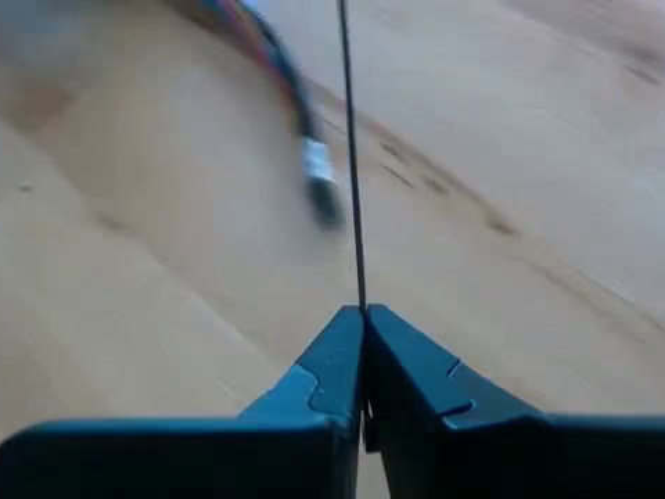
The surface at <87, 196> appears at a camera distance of 7 in.
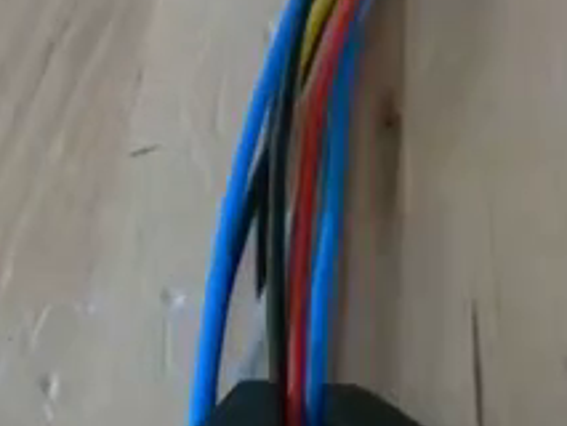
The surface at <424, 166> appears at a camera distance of 5 in.
